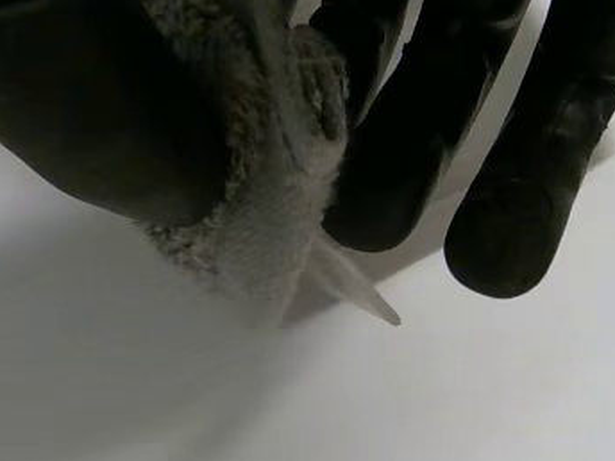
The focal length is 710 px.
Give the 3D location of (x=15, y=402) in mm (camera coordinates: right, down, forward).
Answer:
(-78, 46, 180)

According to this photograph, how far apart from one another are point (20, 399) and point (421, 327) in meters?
0.155

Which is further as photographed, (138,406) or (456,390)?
(456,390)

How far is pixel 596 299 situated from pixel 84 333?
256 mm

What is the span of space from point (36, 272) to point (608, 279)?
283mm

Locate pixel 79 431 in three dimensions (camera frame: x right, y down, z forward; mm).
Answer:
(-63, 56, 188)

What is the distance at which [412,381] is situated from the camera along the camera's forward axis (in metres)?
0.267

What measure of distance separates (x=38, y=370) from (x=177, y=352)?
42 millimetres

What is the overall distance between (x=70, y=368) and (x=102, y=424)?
18 millimetres

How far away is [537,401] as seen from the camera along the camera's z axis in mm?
306

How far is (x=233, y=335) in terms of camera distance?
225mm

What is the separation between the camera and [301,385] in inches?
9.26

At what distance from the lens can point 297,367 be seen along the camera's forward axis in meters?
0.236

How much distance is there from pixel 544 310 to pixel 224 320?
6.68 inches

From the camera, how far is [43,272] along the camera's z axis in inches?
7.62

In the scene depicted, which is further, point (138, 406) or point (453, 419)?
point (453, 419)

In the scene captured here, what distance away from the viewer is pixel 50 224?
7.79 inches

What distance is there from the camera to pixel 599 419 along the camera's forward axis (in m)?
0.327

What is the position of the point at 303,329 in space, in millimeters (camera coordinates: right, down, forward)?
(-2, 34, 242)

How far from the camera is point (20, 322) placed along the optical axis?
18.7 centimetres
